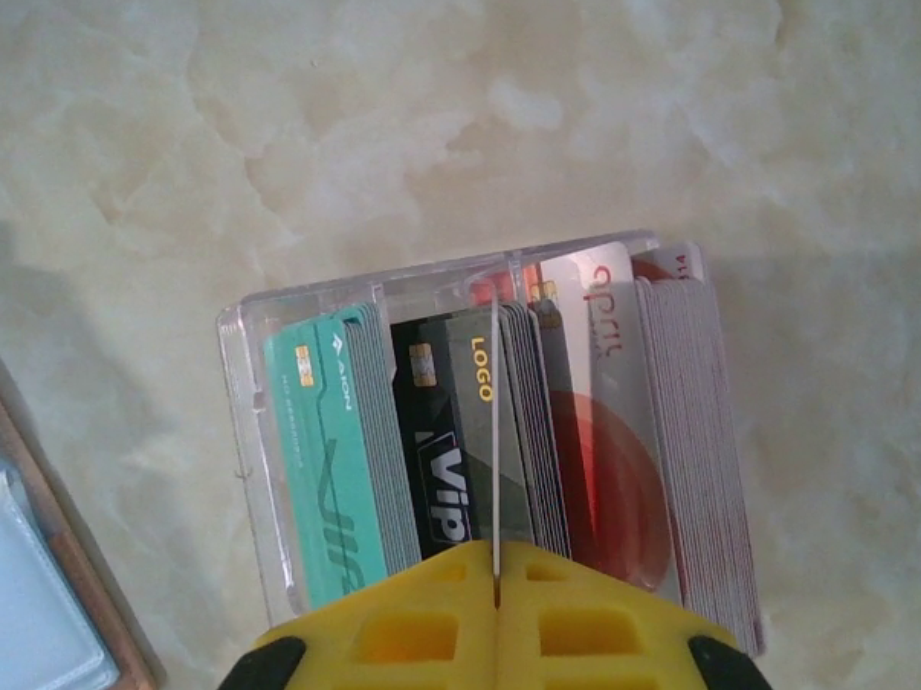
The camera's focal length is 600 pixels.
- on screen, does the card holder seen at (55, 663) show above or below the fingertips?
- below
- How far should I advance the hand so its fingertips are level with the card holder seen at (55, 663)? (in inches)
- 1.8in
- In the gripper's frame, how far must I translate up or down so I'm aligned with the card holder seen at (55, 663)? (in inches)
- 3.3in down
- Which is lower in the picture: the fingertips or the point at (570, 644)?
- the point at (570, 644)
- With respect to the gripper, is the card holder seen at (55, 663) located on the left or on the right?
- left
